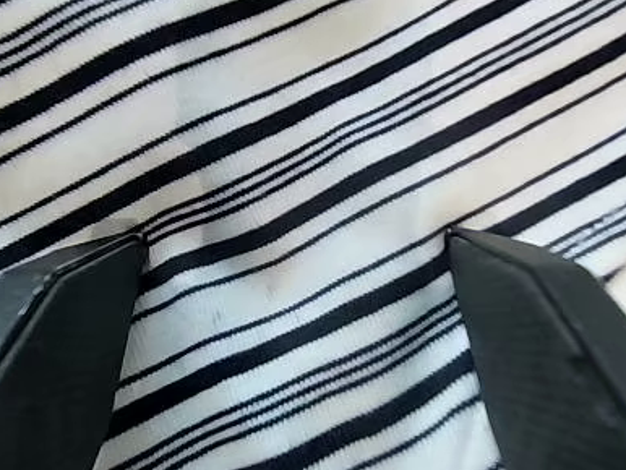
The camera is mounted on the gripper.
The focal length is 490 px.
Question: what is distance of point (381, 307) to the camera
Roughly is fine. Reply in plain English.
Answer: Point (381, 307) has a depth from the camera of 10 cm.

Question: Camera-to-point (231, 93) range? Roughly is fine. Reply in plain English.
Answer: Point (231, 93) appears at a camera distance of 10 cm.

Question: Please tell me the depth of point (446, 428) as seen from the camera. Roughly is fine. Reply in plain English.
Answer: From the lens, point (446, 428) is about 10 cm away.

Question: Let me know whether point (122, 111) is farther from the camera than 4.9 cm.
Answer: yes

Question: Depth to point (229, 18), please. Roughly is fine. Reply in plain English.
Answer: The depth of point (229, 18) is 10 cm.

